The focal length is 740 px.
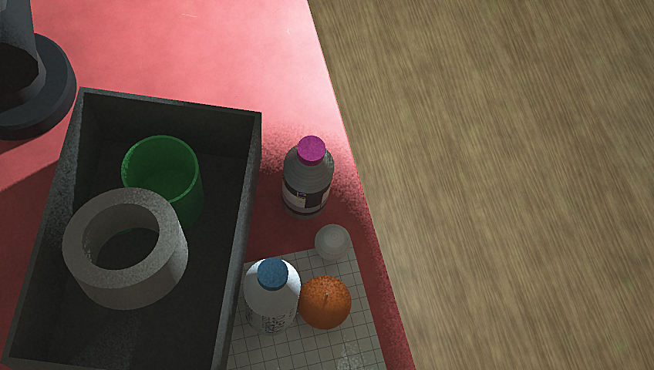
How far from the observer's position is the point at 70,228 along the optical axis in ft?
2.411

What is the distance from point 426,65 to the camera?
1.879m

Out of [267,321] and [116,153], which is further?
[116,153]

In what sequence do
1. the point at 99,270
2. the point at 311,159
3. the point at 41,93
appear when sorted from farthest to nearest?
the point at 41,93, the point at 311,159, the point at 99,270

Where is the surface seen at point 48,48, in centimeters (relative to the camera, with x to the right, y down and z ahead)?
(-34.6, -17.0, 92.2)

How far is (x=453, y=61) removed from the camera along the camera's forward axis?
1.891 m

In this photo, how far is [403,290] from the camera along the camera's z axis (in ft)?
5.390

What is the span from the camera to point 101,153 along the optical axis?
90.6 centimetres

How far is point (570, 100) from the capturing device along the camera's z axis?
1.874m

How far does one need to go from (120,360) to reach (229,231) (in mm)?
189

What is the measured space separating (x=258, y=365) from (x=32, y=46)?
423 millimetres

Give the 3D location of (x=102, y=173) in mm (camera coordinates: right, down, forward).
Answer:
(-272, -14, 896)

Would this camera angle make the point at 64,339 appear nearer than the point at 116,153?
Yes

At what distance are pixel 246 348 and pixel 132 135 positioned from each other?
29.0cm

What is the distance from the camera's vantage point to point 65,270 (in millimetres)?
831

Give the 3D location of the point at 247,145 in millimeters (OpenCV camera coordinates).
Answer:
(-94, -47, 881)

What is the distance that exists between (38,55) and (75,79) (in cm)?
6.5

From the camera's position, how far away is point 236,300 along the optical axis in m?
0.829

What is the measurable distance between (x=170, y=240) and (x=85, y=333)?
18.6 centimetres

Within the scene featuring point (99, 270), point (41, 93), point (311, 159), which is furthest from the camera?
point (41, 93)

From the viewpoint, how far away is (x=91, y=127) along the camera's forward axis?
852 millimetres

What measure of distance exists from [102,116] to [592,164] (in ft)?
4.317

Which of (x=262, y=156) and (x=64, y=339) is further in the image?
(x=262, y=156)
